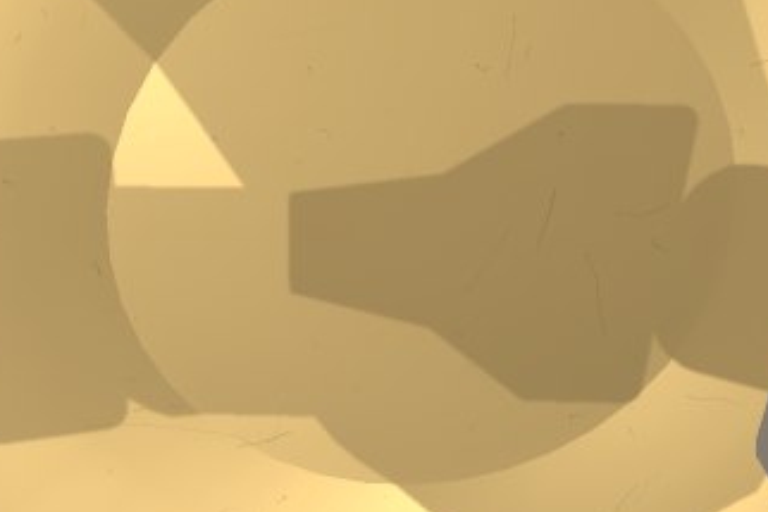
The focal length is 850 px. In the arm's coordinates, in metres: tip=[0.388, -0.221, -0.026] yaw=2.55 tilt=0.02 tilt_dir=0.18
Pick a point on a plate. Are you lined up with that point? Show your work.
Plate: at (425, 203)
Going straight down, the gripper lands at: (335, 228)
Gap right in the picture ≈ 0.013 m
Gap up in the picture ≈ 0.004 m
Picture right, in the arm's axes = (cos(yaw), sin(yaw)) = (cos(2.55), sin(2.55)) = (-0.830, 0.558)
Picture up, in the arm's axes = (-sin(yaw), cos(yaw)) = (-0.558, -0.830)
Move = gap right * picture right + gap up * picture up = 0.013 * (-0.830, 0.558) + 0.004 * (-0.558, -0.830) = (-0.013, 0.004) m
Goal = tip + move = (0.388, -0.221) + (-0.013, 0.004) = (0.375, -0.217) m
Length of the move = sqrt((-0.013)^2 + 0.004^2) = 0.014 m
Lined up (within 0.02 m)? 0.014 < 0.02, so yes
